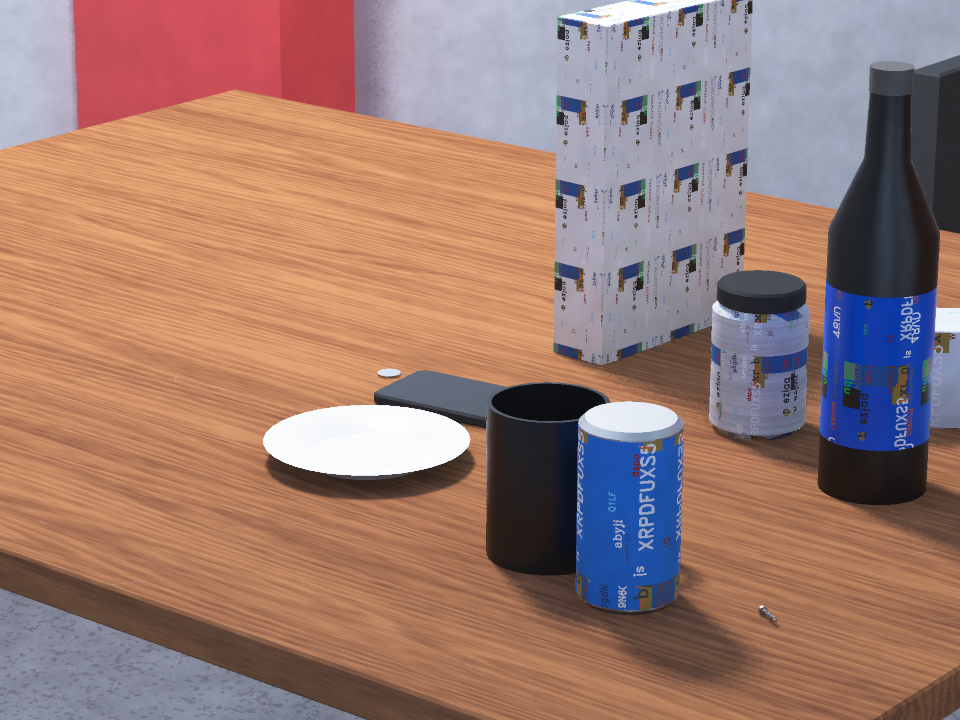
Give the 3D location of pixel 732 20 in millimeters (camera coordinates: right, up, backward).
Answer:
(201, 271, -2355)

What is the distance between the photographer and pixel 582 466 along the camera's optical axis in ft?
6.049

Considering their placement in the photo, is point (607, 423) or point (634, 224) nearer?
point (607, 423)

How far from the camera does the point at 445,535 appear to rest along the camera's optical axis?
1985 mm

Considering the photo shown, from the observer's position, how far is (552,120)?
5.034 m

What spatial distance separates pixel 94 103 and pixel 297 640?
2.969m

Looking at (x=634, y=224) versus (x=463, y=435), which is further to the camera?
(x=634, y=224)

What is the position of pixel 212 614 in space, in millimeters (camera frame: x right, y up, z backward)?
(-168, -160, -1857)

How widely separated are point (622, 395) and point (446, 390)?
0.135m

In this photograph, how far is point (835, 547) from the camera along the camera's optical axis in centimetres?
196.7

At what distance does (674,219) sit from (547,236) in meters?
0.336

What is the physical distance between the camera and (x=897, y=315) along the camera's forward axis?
1.998 m

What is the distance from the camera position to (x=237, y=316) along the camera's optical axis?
2446 mm

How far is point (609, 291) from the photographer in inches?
91.02

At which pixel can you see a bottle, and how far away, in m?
[880, 313], 1.998 m

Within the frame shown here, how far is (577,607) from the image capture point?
1869 mm

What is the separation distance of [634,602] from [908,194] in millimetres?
354

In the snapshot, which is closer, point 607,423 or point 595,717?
point 595,717

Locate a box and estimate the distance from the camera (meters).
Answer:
[648,171], 2.316 meters
